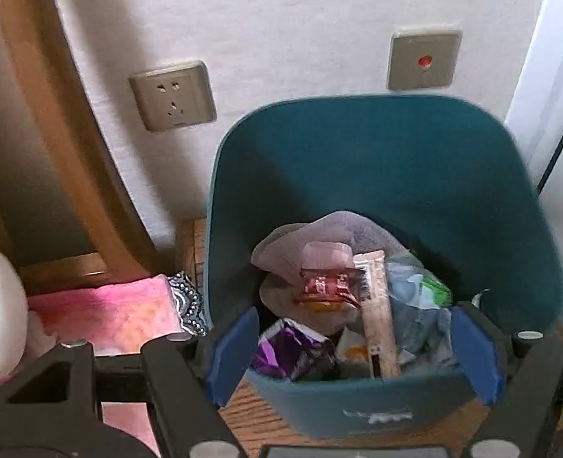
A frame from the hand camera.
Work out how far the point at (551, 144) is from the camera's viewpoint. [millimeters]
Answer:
544 millimeters
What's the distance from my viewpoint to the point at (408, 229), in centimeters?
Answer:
42.7 centimeters
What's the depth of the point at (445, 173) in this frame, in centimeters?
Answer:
36.6 centimeters
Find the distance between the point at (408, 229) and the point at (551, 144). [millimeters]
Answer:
286 millimeters
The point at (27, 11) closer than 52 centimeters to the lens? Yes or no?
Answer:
yes
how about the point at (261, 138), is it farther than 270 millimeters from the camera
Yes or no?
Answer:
yes
